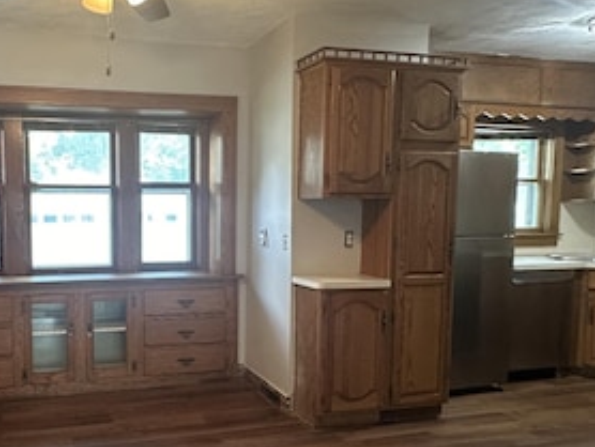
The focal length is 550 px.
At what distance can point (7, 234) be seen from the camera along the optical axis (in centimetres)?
361

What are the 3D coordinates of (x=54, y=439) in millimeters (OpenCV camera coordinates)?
(-1401, 1258, 2862)

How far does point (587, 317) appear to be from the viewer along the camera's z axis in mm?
4897

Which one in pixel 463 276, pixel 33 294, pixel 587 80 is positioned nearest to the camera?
pixel 33 294

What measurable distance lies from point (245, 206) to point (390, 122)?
49.1 inches

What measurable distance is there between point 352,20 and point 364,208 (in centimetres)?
120

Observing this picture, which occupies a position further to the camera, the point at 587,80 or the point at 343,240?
the point at 587,80

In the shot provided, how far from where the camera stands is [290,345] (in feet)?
11.8

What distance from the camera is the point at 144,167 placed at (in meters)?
4.14

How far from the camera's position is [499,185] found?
438 cm

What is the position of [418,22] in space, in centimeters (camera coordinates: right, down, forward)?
(70, -128, 393)

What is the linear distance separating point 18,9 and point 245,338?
276cm

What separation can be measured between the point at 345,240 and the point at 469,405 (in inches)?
57.1

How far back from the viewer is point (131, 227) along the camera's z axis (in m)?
4.06

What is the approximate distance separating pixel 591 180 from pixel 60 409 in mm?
4826

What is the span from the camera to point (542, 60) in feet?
16.9

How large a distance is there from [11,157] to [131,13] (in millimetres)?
1326

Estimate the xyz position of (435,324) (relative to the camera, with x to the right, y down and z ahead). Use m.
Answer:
(0.80, 0.65, 3.74)

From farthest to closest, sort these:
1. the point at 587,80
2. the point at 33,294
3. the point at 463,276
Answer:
the point at 587,80 > the point at 463,276 > the point at 33,294

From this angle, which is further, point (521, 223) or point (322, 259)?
point (521, 223)

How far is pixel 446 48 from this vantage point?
4.64 metres

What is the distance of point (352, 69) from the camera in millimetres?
3394

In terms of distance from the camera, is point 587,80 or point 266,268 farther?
point 587,80
